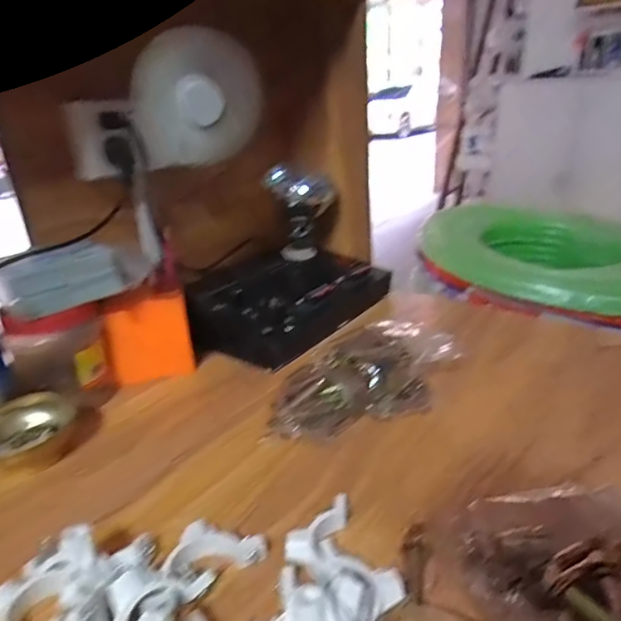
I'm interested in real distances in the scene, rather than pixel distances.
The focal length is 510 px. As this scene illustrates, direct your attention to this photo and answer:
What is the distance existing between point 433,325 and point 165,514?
1.790ft

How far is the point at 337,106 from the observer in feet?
2.626

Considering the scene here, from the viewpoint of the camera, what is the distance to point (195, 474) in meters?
0.468

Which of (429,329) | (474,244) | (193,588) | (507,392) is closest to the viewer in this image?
(193,588)

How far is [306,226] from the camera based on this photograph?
857 mm

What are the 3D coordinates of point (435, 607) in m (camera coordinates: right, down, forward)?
(0.083, 0.198, 0.338)

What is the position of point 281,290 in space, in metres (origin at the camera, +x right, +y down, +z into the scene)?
(-0.054, -0.037, 0.929)

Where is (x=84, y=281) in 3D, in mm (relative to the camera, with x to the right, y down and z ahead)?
(-247, -31, 552)

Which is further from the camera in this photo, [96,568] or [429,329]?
[429,329]

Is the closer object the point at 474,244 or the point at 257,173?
the point at 257,173

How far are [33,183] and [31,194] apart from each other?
1.2cm

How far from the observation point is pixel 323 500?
1.450ft

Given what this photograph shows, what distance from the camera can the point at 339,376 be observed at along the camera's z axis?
533 millimetres

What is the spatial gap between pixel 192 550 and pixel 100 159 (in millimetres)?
438

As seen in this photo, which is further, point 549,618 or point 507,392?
point 507,392

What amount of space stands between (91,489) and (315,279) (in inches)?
22.50

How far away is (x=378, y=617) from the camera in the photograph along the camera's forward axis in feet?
1.061

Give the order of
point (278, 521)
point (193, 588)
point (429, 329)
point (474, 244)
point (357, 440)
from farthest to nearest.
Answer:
1. point (474, 244)
2. point (429, 329)
3. point (357, 440)
4. point (278, 521)
5. point (193, 588)

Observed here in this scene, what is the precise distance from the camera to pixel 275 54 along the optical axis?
0.781m

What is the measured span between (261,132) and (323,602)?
74.4 centimetres

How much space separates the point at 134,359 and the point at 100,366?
4.2cm

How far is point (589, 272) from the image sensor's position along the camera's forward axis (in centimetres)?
88.7

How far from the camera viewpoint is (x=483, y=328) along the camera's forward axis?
0.754m
